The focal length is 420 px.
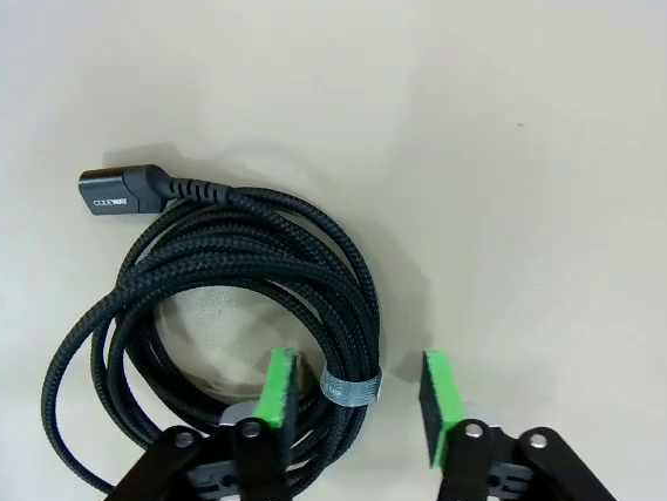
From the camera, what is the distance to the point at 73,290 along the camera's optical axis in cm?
15.8

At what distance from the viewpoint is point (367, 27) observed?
12.2 cm

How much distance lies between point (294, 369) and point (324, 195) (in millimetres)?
59

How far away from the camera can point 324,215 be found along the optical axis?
0.456 feet

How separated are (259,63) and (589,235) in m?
0.131

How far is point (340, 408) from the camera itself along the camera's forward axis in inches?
5.77

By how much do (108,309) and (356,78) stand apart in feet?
0.356

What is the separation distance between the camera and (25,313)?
164 mm

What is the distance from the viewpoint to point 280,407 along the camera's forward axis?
0.110m

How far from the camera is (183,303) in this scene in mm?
156

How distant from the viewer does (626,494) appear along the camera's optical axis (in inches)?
7.38

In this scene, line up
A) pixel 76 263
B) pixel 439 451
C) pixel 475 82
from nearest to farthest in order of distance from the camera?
1. pixel 439 451
2. pixel 475 82
3. pixel 76 263

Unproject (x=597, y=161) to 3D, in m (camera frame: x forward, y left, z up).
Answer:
(0.131, -0.094, 0.033)

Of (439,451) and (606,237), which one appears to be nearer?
(439,451)

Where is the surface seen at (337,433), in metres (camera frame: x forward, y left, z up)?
(0.148, -0.001, -0.067)

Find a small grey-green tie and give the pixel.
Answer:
(352, 386)

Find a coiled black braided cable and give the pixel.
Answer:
(204, 265)

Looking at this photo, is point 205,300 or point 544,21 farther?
point 205,300

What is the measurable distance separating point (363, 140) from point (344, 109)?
0.46 inches
